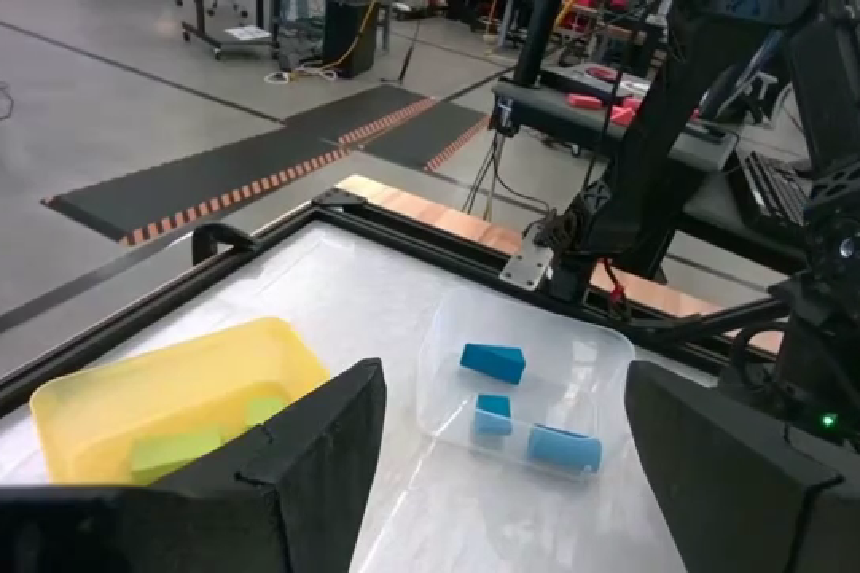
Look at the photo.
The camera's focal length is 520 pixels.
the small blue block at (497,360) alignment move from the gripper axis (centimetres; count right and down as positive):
[2.6, 19.4]
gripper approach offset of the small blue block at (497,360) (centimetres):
38.0
